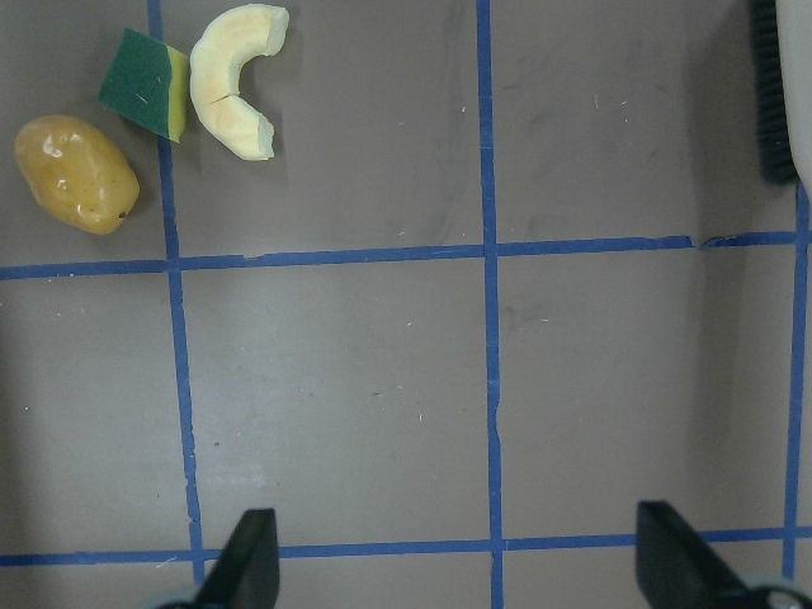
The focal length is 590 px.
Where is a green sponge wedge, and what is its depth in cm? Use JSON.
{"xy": [145, 85], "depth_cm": 41.3}
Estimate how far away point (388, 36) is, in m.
0.43
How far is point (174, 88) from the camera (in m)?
0.41
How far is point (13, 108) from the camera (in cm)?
44.4
